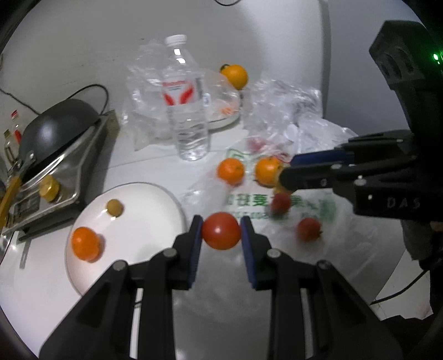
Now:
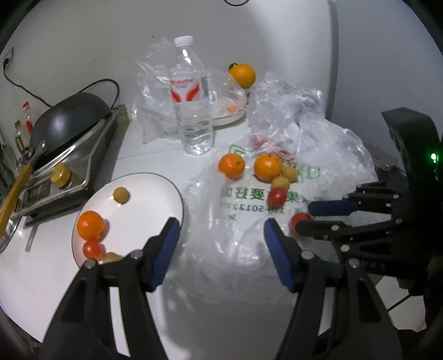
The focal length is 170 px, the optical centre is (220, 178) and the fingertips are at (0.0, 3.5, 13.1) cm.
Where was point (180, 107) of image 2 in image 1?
[173, 110]
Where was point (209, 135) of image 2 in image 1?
[205, 139]
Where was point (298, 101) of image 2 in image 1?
[296, 101]
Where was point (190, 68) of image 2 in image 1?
[183, 69]
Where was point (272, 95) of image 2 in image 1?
[269, 96]
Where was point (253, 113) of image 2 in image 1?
[250, 114]
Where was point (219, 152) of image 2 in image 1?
[216, 157]
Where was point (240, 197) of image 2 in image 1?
[242, 204]
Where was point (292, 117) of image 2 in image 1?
[290, 117]
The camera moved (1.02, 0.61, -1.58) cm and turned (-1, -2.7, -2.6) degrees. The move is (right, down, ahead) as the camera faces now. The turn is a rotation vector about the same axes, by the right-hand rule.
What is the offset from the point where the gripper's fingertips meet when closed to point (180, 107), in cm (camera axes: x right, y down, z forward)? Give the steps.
Match in image 1: (173, 110)
Lens distortion: small
Corrected for the turn = (173, 110) rotated by (1, 2.7, 2.6) degrees = (184, 105)
Parallax in x = 184 − 180 = 4 px, too small to triangulate
Depth ≈ 26.7 cm
Right of the camera ≈ -6.8 cm
Down from the camera ≈ -12.3 cm
Offset = (right, down, depth) − fingertips = (-6.8, -12.3, 26.7) − (0.0, 3.5, 13.1) = (-6.8, -15.8, 13.6) cm
If I closed now, would that point be between the fingertips? no
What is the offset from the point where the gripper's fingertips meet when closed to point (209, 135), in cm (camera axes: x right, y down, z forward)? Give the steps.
Match in image 1: (205, 139)
Lens distortion: small
Corrected for the turn = (205, 139) rotated by (1, 2.7, 2.6) degrees = (215, 136)
Parallax in x = 215 − 209 = 6 px, too small to triangulate
Depth ≈ 32.2 cm
Right of the camera ≈ -2.1 cm
Down from the camera ≈ -8.5 cm
Offset = (right, down, depth) − fingertips = (-2.1, -8.5, 32.2) − (0.0, 3.5, 13.1) = (-2.1, -12.0, 19.1) cm
If I closed now, would that point be between the fingertips? no
